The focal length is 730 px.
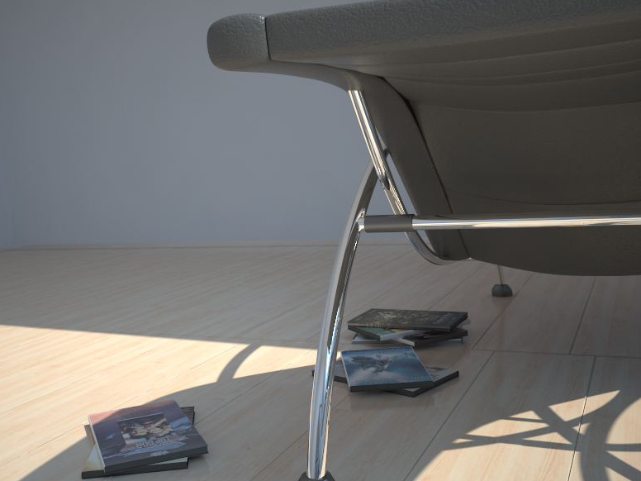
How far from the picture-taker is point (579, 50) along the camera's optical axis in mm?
746

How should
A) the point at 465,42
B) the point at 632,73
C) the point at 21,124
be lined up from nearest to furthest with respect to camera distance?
1. the point at 465,42
2. the point at 632,73
3. the point at 21,124

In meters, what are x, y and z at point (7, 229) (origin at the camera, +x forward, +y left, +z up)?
(5.73, 2.49, 0.09)

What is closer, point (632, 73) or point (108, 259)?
point (632, 73)

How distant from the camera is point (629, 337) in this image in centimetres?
205

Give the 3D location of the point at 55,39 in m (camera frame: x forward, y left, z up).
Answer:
(5.33, 1.95, 1.48)

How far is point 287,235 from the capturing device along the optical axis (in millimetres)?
4776

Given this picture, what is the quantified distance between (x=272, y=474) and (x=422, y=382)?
1.66 ft

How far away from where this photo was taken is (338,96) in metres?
4.52

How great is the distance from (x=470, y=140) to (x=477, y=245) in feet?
1.24

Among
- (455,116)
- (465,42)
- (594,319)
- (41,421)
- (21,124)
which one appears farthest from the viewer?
(21,124)

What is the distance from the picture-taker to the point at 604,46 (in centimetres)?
74

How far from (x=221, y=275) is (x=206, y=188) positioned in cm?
144

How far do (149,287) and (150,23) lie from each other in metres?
2.33

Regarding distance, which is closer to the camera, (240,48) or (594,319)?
(240,48)

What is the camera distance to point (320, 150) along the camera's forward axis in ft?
15.1

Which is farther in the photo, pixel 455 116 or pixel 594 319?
pixel 594 319

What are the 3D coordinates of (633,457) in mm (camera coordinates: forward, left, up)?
(1276, -533, -370)

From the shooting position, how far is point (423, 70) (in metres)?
0.84

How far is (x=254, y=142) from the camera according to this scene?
15.7 ft

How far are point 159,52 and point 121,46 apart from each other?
12.9 inches

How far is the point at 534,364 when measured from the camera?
1.85 m

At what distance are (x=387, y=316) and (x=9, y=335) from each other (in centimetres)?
135
